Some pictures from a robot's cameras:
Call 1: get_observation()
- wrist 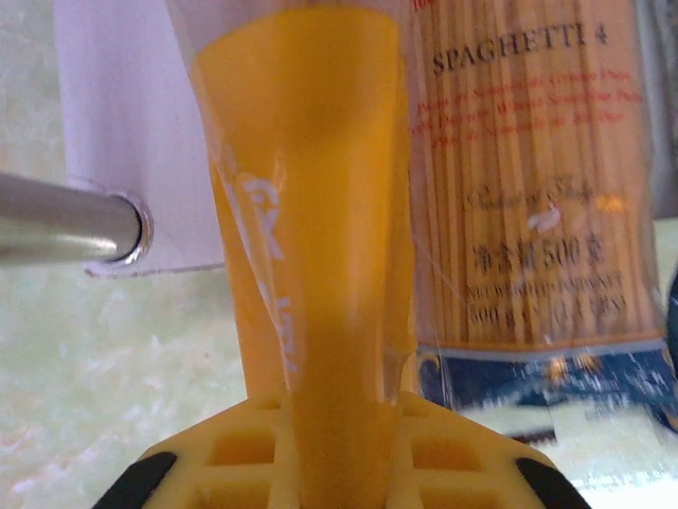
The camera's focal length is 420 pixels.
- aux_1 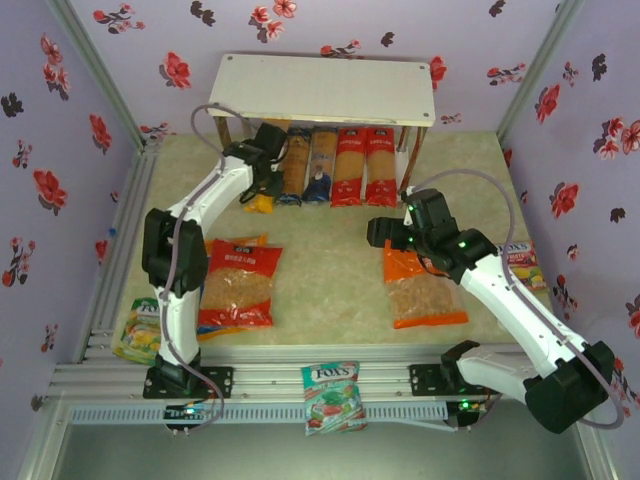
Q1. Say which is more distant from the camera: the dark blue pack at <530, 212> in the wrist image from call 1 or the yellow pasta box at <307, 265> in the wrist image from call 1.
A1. The dark blue pack

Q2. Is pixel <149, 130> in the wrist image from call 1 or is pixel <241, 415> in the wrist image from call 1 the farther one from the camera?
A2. Pixel <149, 130> in the wrist image from call 1

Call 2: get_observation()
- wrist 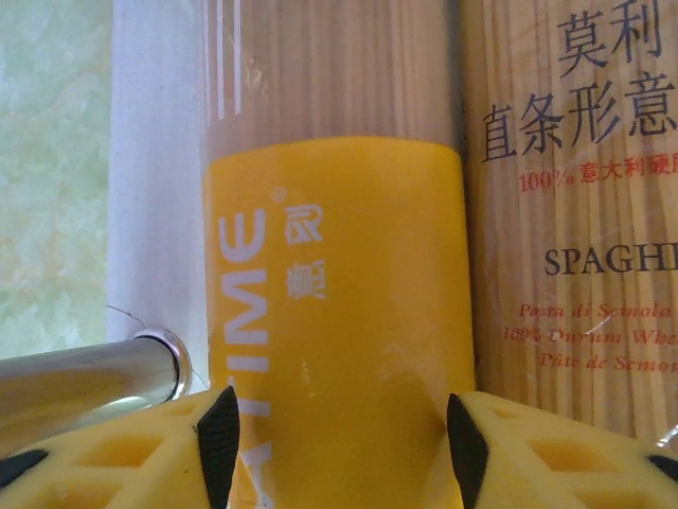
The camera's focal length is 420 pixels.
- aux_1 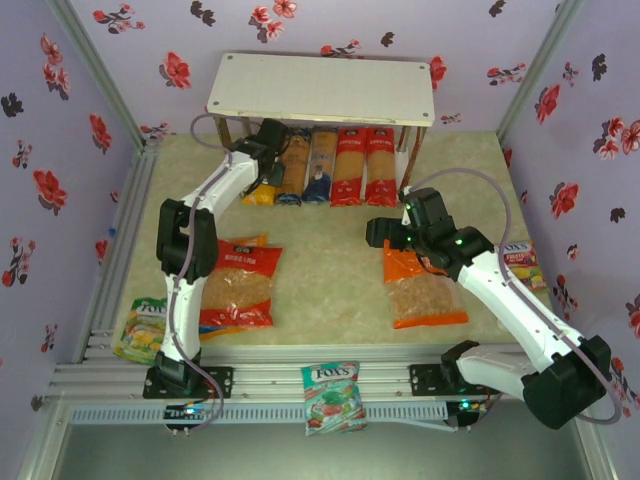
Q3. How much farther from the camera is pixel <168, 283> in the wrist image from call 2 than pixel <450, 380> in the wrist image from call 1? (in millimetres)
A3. 26 millimetres

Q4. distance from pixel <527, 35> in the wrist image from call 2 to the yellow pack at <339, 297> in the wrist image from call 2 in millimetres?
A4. 81 millimetres

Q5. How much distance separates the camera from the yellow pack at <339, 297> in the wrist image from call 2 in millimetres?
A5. 95 millimetres

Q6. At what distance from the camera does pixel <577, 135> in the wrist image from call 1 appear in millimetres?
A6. 111 millimetres

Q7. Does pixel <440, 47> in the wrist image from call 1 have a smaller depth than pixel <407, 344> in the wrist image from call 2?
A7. No

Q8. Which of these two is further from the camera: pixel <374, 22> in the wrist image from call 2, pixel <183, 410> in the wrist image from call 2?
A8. Pixel <374, 22> in the wrist image from call 2

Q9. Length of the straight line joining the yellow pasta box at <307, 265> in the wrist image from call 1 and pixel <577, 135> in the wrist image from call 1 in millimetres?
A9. 95 millimetres

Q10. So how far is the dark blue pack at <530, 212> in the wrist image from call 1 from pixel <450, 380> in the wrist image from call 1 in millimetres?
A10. 52 millimetres

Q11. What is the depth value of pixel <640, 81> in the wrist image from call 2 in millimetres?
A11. 93 millimetres

